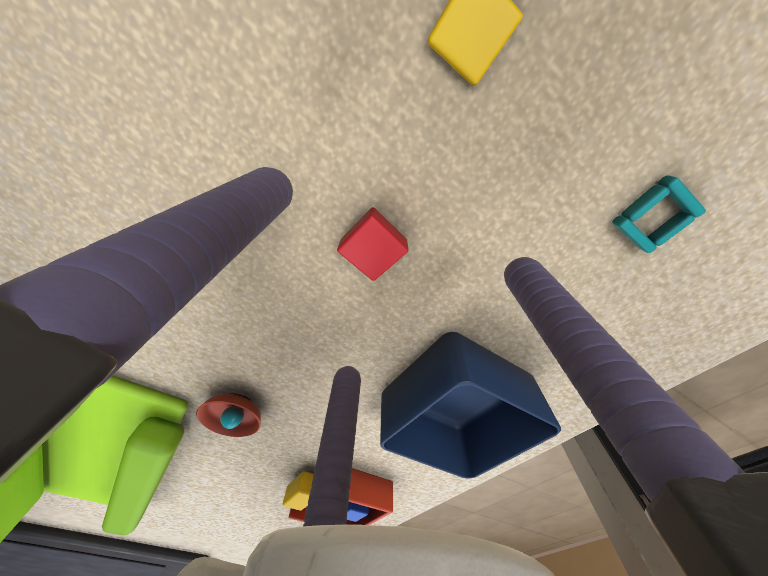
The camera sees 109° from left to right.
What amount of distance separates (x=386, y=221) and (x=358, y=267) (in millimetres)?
33

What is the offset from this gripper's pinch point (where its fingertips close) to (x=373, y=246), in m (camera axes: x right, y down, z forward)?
(-0.006, -0.024, 0.023)

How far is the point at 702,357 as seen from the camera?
23.6cm

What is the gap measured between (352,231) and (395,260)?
3.1 centimetres

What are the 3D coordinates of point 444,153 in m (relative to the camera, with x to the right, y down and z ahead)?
(0.033, -0.074, 0.152)

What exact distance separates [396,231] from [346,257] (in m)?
0.04

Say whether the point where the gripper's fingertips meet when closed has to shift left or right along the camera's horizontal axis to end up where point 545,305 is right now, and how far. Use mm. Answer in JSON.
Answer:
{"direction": "right", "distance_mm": 58}

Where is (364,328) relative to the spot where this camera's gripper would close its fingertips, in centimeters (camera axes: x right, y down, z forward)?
(-1.5, 3.3, 8.2)

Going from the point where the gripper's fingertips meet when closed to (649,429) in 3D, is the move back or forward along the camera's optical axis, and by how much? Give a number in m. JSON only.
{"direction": "back", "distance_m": 0.081}

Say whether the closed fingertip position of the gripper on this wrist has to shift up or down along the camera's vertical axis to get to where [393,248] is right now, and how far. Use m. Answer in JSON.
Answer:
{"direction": "up", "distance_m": 0.023}

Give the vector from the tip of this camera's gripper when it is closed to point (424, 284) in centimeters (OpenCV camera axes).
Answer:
(3.0, -0.2, 5.8)

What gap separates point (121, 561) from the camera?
528 millimetres

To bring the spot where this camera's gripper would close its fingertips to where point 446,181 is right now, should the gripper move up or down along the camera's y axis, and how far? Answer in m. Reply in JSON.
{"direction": "up", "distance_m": 0.062}

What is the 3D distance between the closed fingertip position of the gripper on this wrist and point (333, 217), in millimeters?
62

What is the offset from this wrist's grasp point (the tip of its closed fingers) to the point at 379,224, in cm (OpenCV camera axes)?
(-0.2, -3.6, 1.5)

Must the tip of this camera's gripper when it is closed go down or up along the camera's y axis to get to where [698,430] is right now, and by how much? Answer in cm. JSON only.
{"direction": "down", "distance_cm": 3.0}

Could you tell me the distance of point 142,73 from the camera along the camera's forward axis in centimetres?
13.4

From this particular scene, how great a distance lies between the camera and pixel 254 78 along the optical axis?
0.14 m

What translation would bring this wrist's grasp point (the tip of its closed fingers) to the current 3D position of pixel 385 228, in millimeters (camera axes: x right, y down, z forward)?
(2, -34, 17)

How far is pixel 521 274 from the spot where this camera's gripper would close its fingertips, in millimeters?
64
